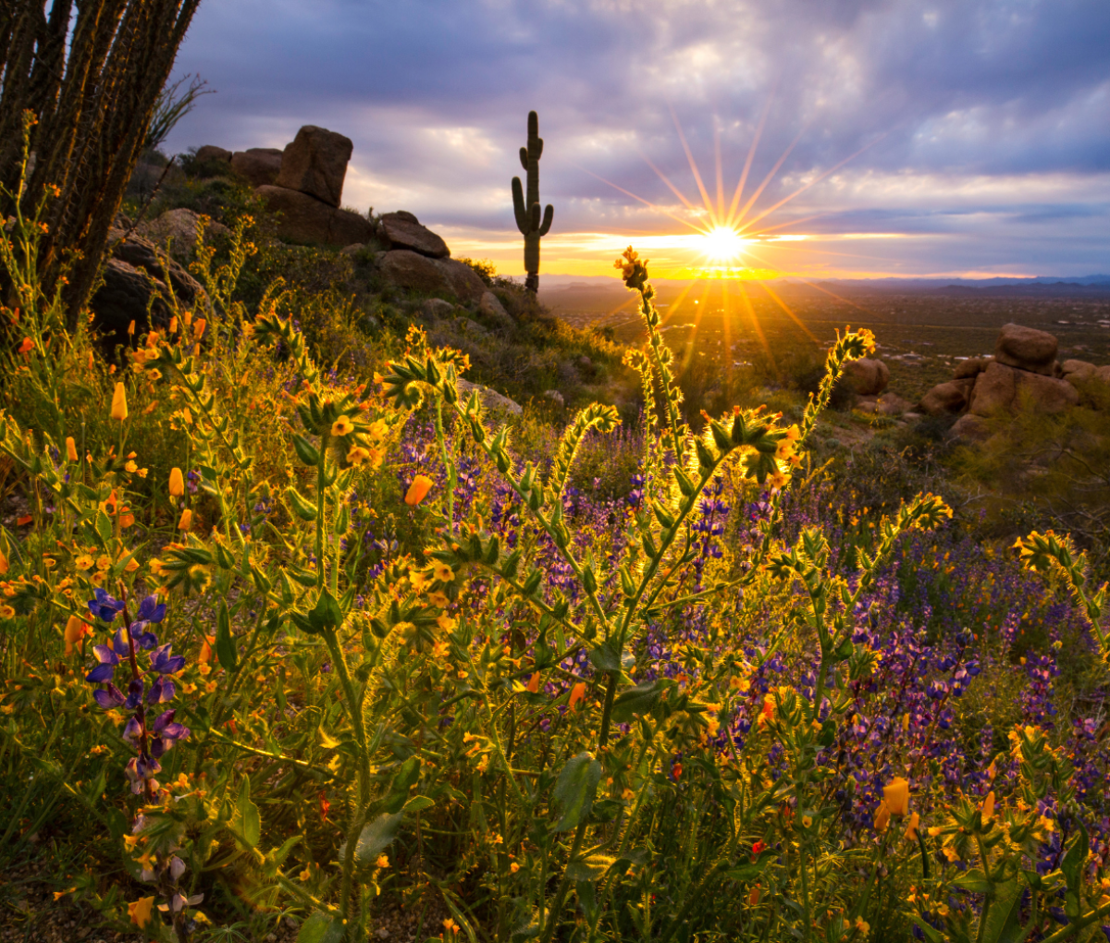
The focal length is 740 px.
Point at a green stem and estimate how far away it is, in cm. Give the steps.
Location: (363, 767)
Edge pixels: (334, 632), (348, 916)
Apparent size = √((348 − 334)² + (916 − 632)²) = 284 px
Actual size ≈ 21.0 cm
Depth = focal length × actual size ÷ apparent size = 740 × 21.0 ÷ 284 = 54.7 cm
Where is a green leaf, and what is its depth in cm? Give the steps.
Location: (576, 789)
Edge pixels: (564, 831), (587, 753)
Apparent size = √((587 − 564)² + (831 − 753)²) = 81 px
Actual size ≈ 6.0 cm
Depth = focal length × actual size ÷ apparent size = 740 × 6.0 ÷ 81 = 54.8 cm
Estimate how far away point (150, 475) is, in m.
0.810
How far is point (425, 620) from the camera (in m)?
0.556
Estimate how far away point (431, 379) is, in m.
0.568
